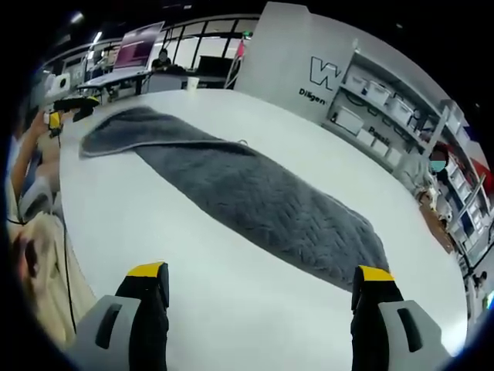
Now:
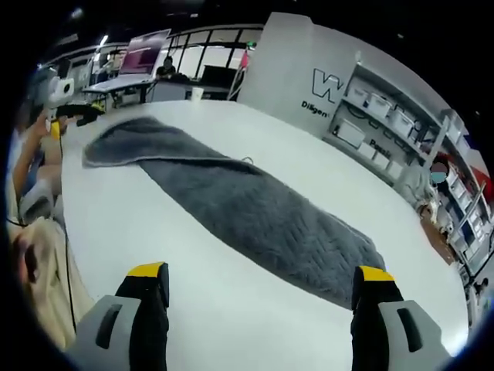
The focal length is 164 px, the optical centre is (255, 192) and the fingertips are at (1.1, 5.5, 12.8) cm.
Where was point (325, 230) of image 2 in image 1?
[319, 208]
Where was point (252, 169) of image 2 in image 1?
[246, 150]
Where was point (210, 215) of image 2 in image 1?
[203, 194]
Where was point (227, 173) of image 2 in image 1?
[221, 154]
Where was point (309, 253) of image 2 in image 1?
[302, 229]
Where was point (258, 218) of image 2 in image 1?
[250, 194]
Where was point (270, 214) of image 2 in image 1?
[263, 192]
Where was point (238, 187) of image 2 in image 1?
[232, 167]
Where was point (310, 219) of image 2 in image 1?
[304, 196]
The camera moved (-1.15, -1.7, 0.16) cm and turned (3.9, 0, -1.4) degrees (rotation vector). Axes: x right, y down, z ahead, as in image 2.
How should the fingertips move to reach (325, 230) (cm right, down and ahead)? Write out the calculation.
Same point in image 1: (319, 208)
Lens distortion: small
With the camera's turn undone = (319, 208) rotated by (-3.9, 0, 1.4) degrees = (319, 221)
Disparity in y = 221 - 230 = -9 px, too small to triangulate
Estimated depth ≈ 26.6 cm
Right of the camera ≈ 12.3 cm
Down from the camera ≈ 6.7 cm
From the fingertips = (right, down, depth) - fingertips = (12.3, 6.7, 26.6) - (1.1, 5.5, 12.8) = (11.2, 1.2, 13.8) cm
Between the fingers? no
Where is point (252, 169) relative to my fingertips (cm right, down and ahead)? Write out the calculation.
Same point in image 1: (246, 150)
Lens distortion: small
With the camera's turn undone = (246, 150) rotated by (-3.9, 0, 1.4) degrees = (247, 162)
Disparity in y = 162 - 169 = -7 px, too small to triangulate
Estimated depth ≈ 32.6 cm
Right of the camera = (x - centre x) × depth / focal length = (252 - 255) × 32.6 / 164 = -0.6 cm
Down from the camera = (y - centre y) × depth / focal length = (169 - 192) × 32.6 / 164 = -4.6 cm
From the fingertips = (right, down, depth) - fingertips = (-0.6, -4.6, 32.6) - (1.1, 5.5, 12.8) = (-1.7, -10.1, 19.8) cm
Between the fingers? no
